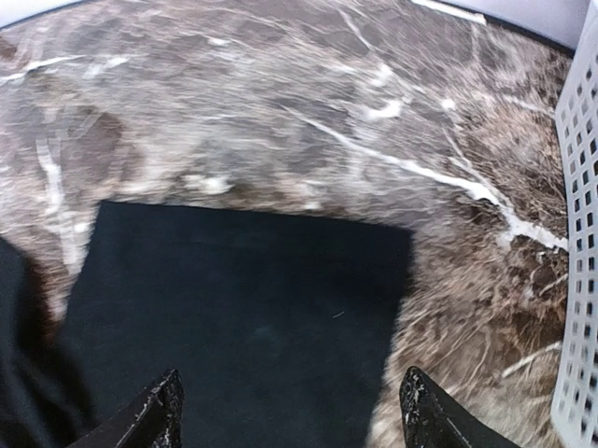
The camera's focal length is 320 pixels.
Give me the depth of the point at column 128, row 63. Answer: Roughly 21.5cm from the viewpoint.
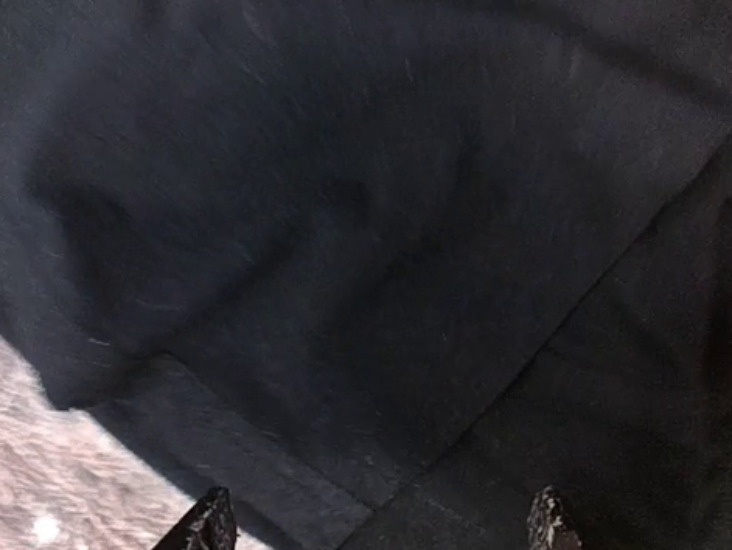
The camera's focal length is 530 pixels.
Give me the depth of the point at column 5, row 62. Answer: Roughly 12.1cm from the viewpoint.
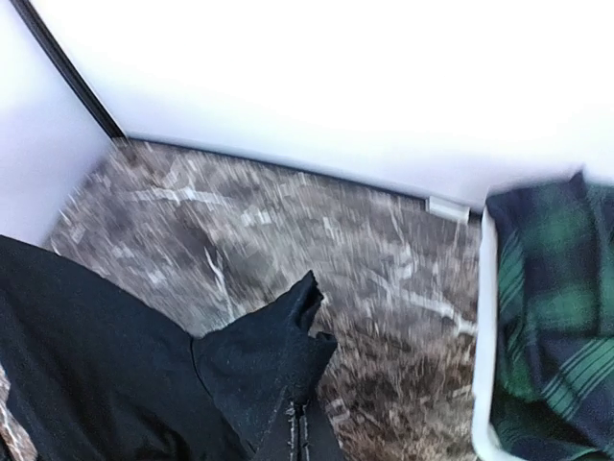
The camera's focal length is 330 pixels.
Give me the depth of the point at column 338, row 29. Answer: Roughly 30.0cm from the viewpoint.
